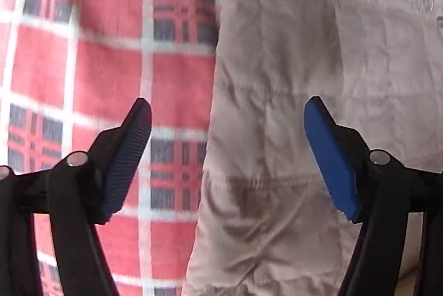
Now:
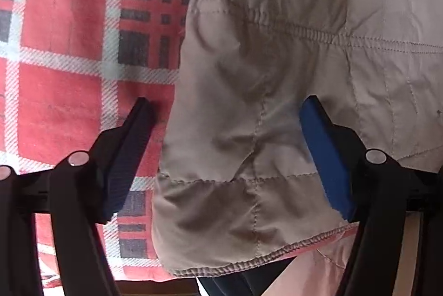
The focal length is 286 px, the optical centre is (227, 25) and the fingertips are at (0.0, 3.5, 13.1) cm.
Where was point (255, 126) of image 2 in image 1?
[253, 251]
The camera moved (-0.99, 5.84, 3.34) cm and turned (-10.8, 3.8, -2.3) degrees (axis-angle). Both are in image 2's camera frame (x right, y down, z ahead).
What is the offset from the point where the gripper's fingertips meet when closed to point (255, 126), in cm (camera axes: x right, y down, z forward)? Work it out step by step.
Same point in image 1: (253, 251)
Lens distortion: too large to triangulate
Depth ~ 10.8 cm
Right of the camera ~ 1.1 cm
Down from the camera ~ 4.0 cm
Offset = (right, down, depth) - fingertips = (1.1, 4.0, 10.8) - (0.0, 3.5, 13.1) = (1.1, 0.5, -2.3) cm
Between the fingers? yes
